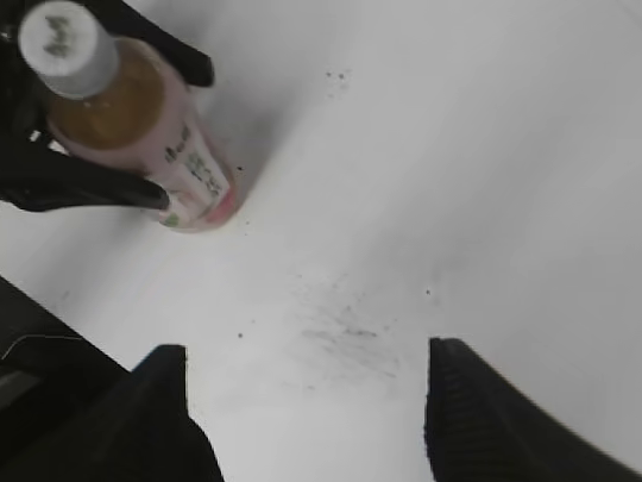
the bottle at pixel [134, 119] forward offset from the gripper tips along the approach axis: 6 inches
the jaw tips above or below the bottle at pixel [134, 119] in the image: below
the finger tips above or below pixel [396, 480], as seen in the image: above
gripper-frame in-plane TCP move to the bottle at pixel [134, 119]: 3 inches to the left; 1 inch up
